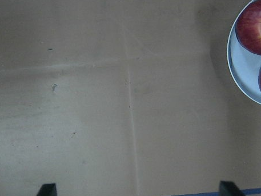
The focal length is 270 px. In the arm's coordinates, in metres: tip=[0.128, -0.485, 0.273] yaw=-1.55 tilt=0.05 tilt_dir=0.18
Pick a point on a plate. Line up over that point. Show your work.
Plate: pixel (238, 65)
Where the gripper would land: (126, 120)
Gap right in the picture ≈ 0.176 m
Gap up in the picture ≈ 0.084 m
Picture right, in the arm's axes = (cos(yaw), sin(yaw)) = (cos(-1.55), sin(-1.55)) = (0.021, -1.000)
Picture up, in the arm's axes = (-sin(yaw), cos(yaw)) = (1.000, 0.021)
Move = gap right × picture right + gap up × picture up = 0.176 × (0.021, -1.000) + 0.084 × (1.000, 0.021) = (0.088, -0.174) m
Target = tip + move = (0.128, -0.485) + (0.088, -0.174) = (0.216, -0.659) m
Length of the move = √(0.088² + (-0.174)²) = 0.195 m
Lined up before the move (within 0.02 m)? 0.195 ≥ 0.02, so no
